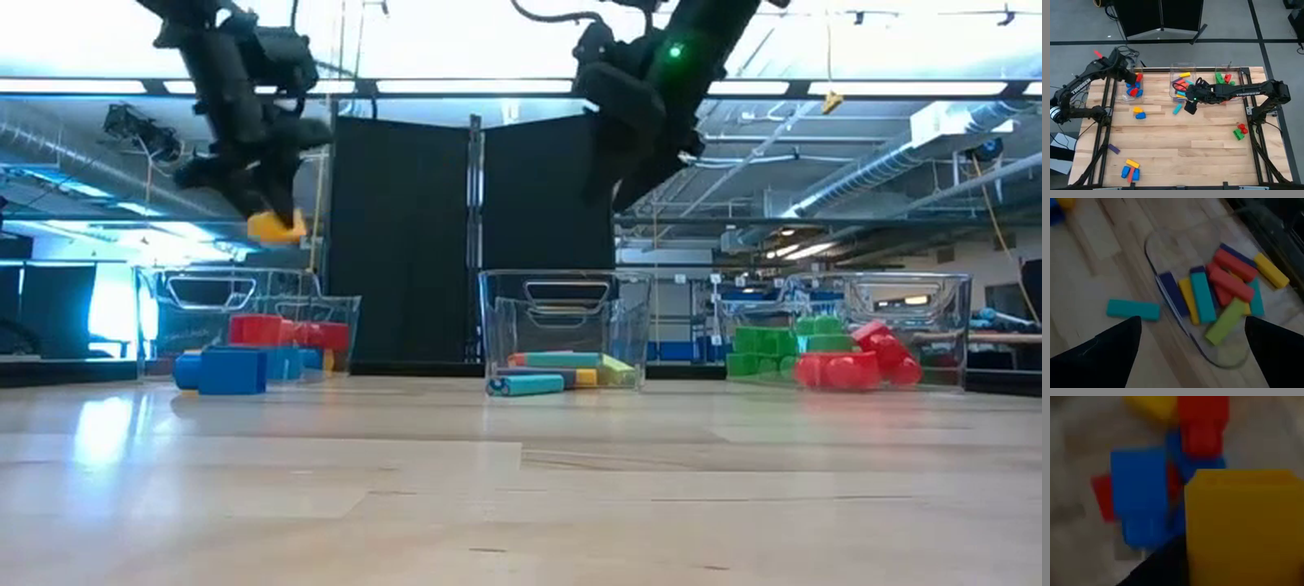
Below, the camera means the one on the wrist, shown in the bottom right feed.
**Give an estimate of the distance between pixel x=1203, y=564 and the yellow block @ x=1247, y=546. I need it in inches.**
Around 0.5 in, point to point.

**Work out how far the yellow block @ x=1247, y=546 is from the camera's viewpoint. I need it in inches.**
I'd say 3.5 in.

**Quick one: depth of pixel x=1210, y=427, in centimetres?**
Depth: 21.2 cm.

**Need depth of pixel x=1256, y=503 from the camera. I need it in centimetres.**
Maybe 8.5 cm.

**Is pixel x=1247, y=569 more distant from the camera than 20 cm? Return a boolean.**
False

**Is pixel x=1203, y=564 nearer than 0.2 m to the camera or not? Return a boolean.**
True

